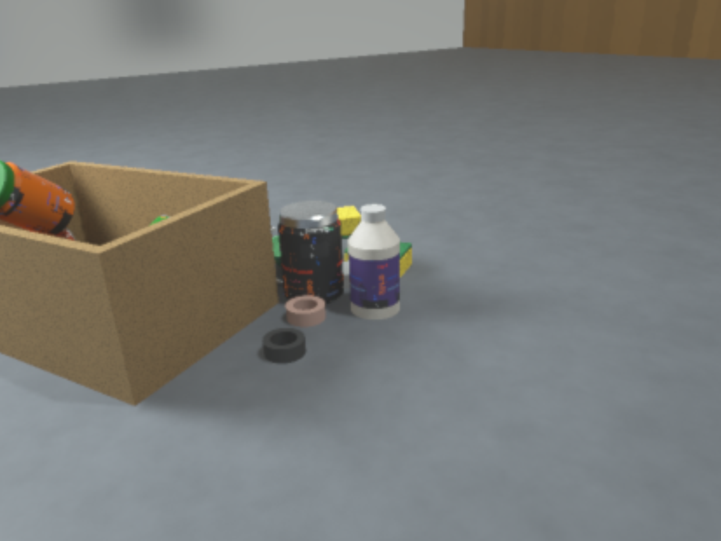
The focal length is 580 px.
1. How far away does pixel x=690, y=238 sit from the point where this was shot? Answer in centimeters. Number only.
95.6
2. For this image, determine the depth of pixel x=465, y=96. Answer in centimeters. Number only.
256.2
3. I'd like the distance from the camera to the jar at pixel x=20, y=198. Answer in centimeters. Number only.
68.5
4. 100 cm: is pixel x=6, y=198 farther than that from the camera? Return a boolean.
false
5. Judging from the image, how far is the jar at pixel x=20, y=198 from pixel x=465, y=96? Answer in centimeters. Number only.
216.9
